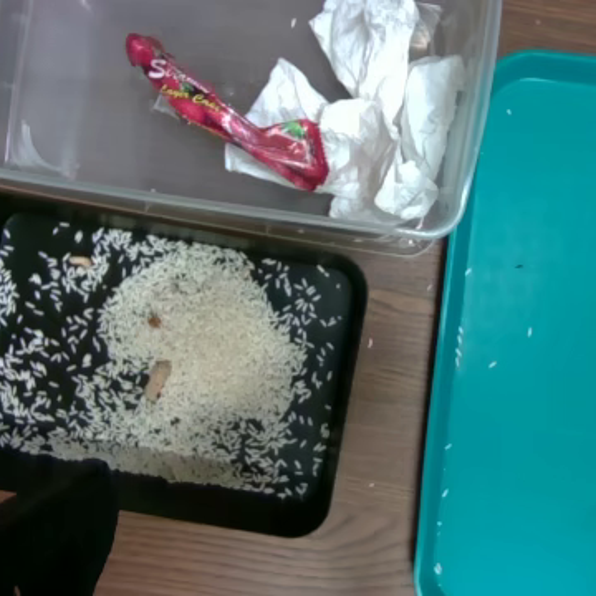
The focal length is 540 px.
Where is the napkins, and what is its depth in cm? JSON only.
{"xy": [374, 115], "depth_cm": 33.4}
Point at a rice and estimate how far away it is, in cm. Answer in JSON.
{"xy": [191, 358], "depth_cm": 37.5}
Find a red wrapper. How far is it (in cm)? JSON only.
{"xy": [234, 123], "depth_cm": 33.2}
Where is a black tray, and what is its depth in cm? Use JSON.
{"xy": [340, 413], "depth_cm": 37.7}
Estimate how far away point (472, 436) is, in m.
0.38
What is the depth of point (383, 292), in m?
0.38
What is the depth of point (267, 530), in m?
0.38
